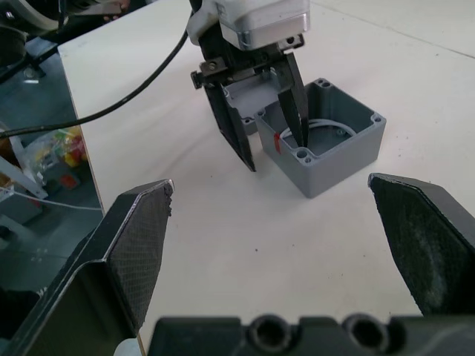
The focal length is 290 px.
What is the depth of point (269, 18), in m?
0.133
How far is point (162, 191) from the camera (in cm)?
9.5
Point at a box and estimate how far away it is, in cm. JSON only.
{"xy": [324, 135], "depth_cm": 25.5}
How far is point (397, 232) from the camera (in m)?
0.086
